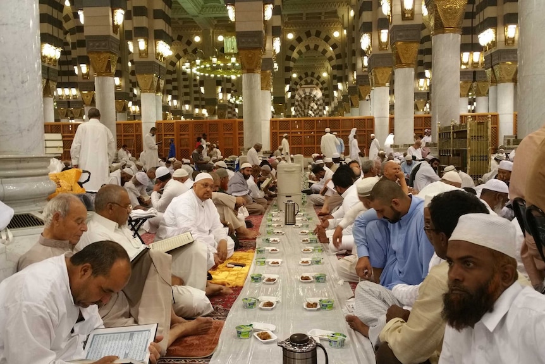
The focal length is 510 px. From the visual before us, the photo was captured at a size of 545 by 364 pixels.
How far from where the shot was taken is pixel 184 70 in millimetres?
26078

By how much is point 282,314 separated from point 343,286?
0.83m

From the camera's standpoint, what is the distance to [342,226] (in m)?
4.70

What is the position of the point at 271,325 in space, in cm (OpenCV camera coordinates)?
(-1, 88, 312)

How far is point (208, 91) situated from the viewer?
2458 cm

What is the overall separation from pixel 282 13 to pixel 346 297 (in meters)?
21.2

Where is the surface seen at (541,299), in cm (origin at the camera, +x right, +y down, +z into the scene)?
(74, 32, 139)

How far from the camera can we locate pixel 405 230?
3.24 meters

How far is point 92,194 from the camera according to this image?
16.3ft

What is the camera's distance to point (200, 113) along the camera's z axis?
88.7ft

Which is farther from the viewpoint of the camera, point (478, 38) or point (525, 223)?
point (478, 38)

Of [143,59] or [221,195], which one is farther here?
[143,59]

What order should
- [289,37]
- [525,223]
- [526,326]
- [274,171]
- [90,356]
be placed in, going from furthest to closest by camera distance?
[289,37]
[274,171]
[90,356]
[525,223]
[526,326]

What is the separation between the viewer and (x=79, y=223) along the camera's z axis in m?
2.70

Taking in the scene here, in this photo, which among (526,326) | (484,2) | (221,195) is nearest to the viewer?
(526,326)

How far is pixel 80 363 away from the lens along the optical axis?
2.06 metres

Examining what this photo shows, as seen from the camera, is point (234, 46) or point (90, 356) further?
point (234, 46)

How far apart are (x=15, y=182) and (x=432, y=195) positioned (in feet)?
9.07

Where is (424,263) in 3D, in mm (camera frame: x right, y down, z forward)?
(898, 478, 3002)

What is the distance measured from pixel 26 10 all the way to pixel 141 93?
40.7 ft

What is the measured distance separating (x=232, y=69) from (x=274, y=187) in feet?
27.8

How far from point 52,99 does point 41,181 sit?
593 inches

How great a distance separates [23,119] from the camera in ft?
11.4
